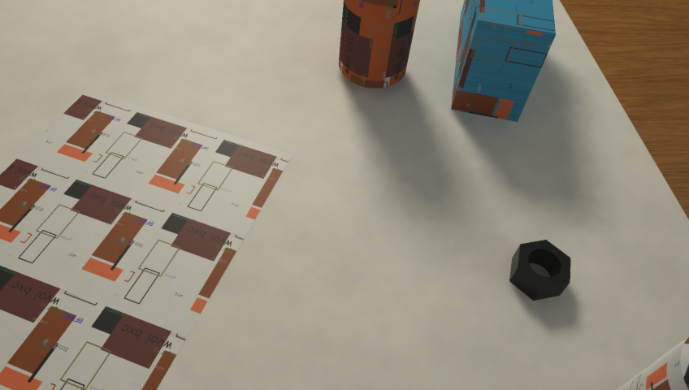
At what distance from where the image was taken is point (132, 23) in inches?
23.10

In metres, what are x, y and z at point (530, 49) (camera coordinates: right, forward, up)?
(0.161, 0.469, 0.126)

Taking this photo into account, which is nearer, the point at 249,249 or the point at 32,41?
the point at 249,249

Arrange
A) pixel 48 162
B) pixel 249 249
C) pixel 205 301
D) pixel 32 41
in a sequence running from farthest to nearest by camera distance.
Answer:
pixel 32 41 → pixel 48 162 → pixel 249 249 → pixel 205 301

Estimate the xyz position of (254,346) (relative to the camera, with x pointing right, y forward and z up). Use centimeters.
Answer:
(-6.1, 37.1, -10.3)

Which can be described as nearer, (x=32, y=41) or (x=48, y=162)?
(x=48, y=162)

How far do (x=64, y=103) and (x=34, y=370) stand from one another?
0.257m

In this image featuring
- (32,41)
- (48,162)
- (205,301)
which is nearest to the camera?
(205,301)

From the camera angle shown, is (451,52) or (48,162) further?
(451,52)

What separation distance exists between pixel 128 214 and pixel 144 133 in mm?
90

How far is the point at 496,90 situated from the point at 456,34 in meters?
0.139

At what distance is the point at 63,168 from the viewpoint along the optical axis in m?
0.455

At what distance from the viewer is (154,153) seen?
1.550 ft

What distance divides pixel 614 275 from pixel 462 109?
0.674 feet

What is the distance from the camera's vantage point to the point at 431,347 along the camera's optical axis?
0.380 meters

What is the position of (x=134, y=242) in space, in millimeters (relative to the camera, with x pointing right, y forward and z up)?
(-160, 415, -36)

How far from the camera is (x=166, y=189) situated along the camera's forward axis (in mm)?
449

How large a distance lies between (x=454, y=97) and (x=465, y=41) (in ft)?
0.181

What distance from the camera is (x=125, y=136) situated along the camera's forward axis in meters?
0.482

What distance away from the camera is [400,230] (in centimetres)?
44.1

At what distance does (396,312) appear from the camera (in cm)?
39.5

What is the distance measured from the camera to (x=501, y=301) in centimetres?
40.7

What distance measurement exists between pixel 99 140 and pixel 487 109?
359 mm
